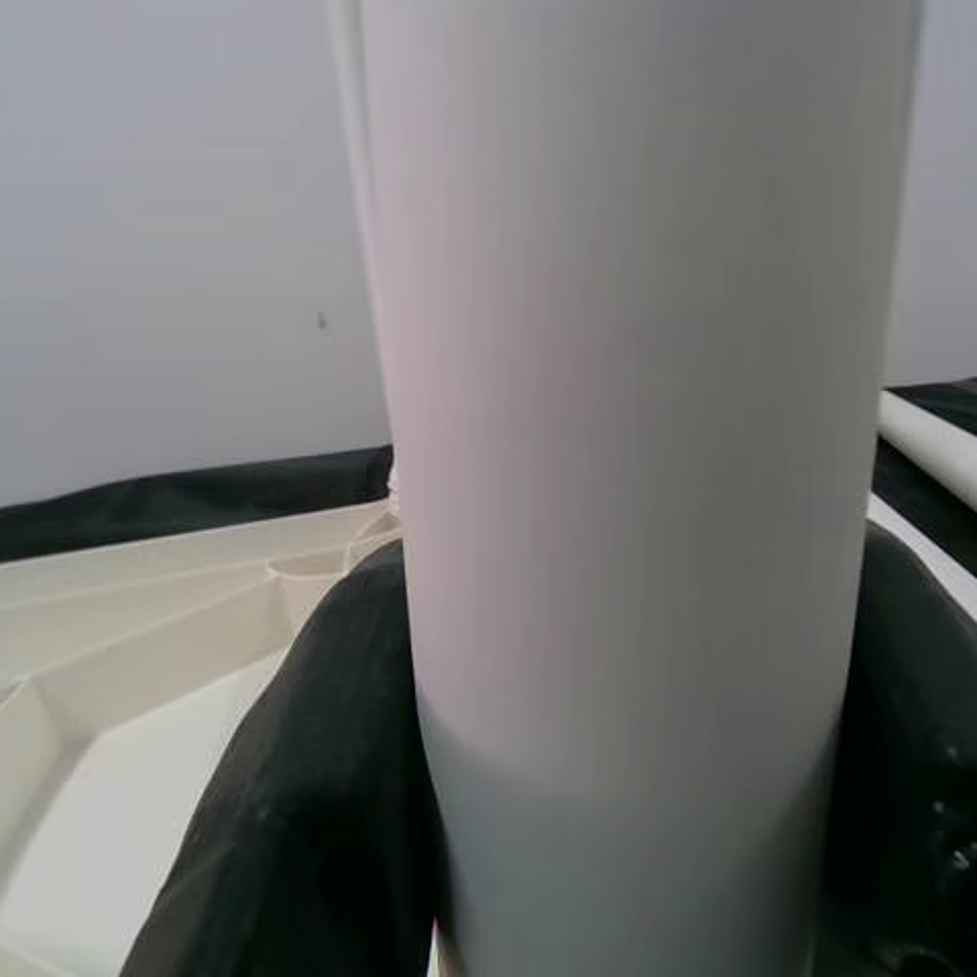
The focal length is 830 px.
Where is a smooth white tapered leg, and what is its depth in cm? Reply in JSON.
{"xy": [636, 198], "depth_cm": 5.3}
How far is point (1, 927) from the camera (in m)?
0.231
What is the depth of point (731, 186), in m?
0.054
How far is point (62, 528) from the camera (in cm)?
53.7
